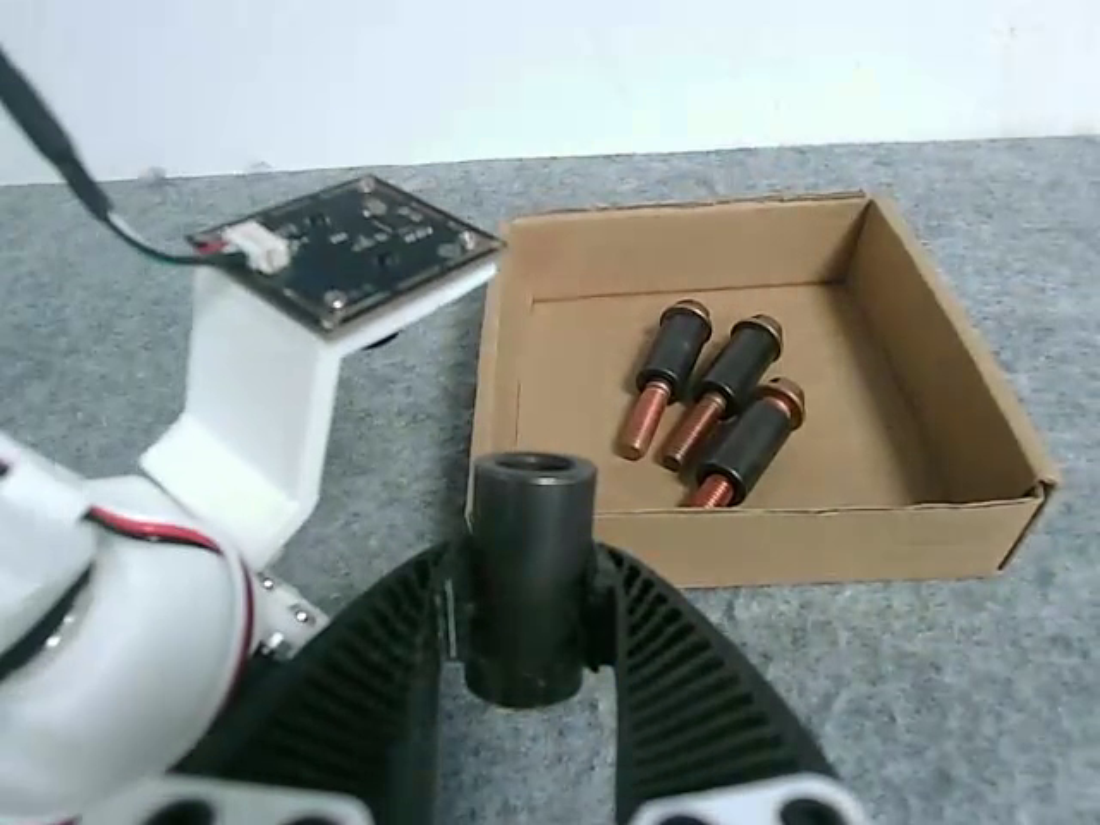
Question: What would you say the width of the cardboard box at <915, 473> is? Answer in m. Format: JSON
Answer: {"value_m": 0.160}

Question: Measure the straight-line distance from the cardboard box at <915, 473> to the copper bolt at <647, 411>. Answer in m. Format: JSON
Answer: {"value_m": 0.092}

